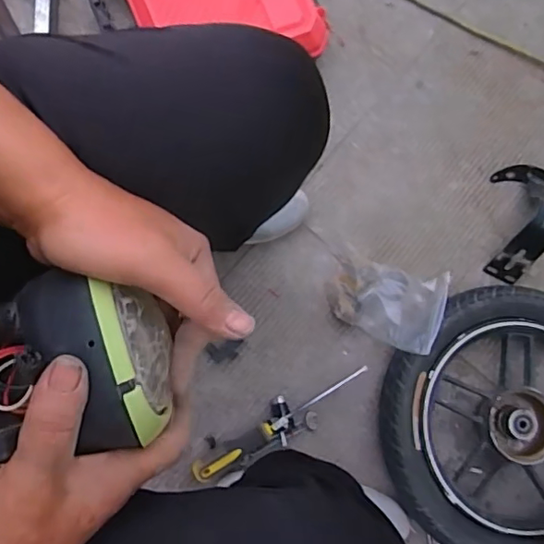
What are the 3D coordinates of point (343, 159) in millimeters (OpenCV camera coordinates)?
(107, -169, 825)

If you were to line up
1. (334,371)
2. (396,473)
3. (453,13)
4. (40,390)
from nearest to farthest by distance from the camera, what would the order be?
(40,390) < (396,473) < (334,371) < (453,13)

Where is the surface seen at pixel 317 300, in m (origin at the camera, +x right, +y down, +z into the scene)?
(0.064, 0.041, 0.784)

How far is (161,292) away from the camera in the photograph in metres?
0.269

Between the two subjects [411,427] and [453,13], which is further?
[453,13]

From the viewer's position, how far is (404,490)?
26.95 inches

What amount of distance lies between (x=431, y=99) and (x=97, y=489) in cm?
77.4

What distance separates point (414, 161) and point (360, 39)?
0.207 meters

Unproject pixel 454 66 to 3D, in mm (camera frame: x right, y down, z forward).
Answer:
(290, -325, 868)

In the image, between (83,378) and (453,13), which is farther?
(453,13)

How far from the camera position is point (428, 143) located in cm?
83.9

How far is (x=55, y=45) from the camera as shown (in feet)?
1.017

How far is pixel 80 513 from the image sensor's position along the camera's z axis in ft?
0.880

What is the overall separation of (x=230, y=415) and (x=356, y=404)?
17.7 centimetres

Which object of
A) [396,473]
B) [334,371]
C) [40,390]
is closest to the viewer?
[40,390]

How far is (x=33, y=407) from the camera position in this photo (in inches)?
9.94

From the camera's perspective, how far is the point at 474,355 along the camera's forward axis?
0.783m

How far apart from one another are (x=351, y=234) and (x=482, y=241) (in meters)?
0.199

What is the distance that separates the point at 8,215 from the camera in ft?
0.913

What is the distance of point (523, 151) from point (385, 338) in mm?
388

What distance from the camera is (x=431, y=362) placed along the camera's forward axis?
2.338 ft

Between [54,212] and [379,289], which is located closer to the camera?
[54,212]

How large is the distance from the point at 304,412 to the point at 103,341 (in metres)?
0.517
